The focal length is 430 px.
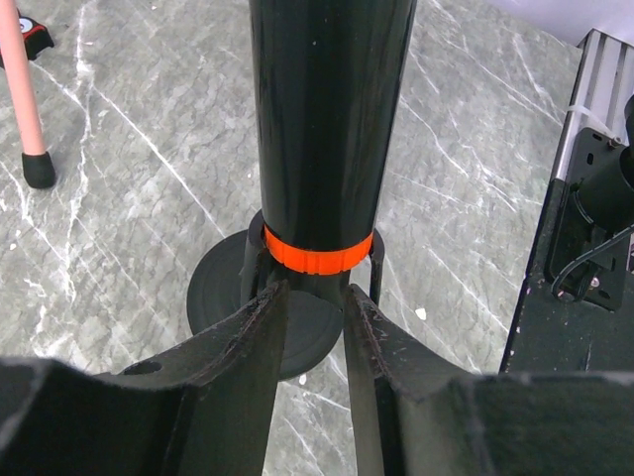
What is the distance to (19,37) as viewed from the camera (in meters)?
0.280

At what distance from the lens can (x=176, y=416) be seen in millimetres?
50

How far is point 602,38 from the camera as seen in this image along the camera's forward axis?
54.0 centimetres

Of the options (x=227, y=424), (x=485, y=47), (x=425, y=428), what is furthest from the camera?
(x=485, y=47)

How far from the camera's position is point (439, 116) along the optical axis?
1.419 ft

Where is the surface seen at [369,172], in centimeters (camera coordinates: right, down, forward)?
(1.4, -1.8, 11.4)

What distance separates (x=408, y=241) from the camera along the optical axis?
363 millimetres

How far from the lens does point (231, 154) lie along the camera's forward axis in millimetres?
372

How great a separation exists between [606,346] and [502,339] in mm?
92

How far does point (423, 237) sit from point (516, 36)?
32.5 centimetres

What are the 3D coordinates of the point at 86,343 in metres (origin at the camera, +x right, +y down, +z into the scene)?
(-0.154, 0.071, 0.288)

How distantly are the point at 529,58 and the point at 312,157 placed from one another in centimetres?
50.7

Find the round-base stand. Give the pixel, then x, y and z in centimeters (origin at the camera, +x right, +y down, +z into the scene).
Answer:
[218,294], at (-7.0, 4.0, 30.5)

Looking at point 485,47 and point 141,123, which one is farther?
point 485,47

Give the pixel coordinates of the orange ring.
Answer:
(318, 260)

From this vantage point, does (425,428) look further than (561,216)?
No

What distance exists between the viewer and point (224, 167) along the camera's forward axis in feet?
1.199

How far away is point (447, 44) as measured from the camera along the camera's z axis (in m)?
0.485

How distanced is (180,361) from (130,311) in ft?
0.810
